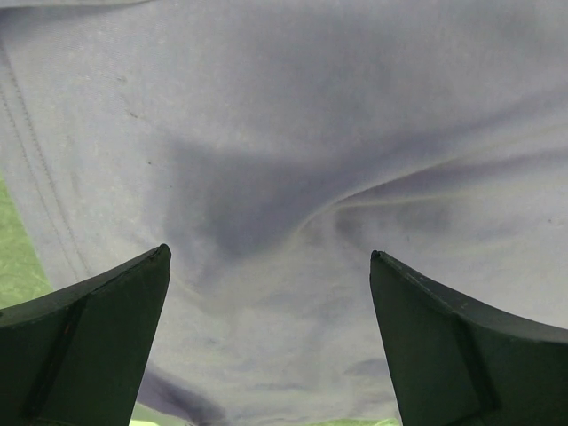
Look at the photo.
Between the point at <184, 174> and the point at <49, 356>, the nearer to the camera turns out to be the point at <49, 356>.
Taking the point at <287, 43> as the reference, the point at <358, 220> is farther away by 0.04 m.
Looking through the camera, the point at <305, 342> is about 0.22 m away.
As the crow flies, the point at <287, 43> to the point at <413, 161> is 0.08 m.
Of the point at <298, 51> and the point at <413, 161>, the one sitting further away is the point at <413, 161>.
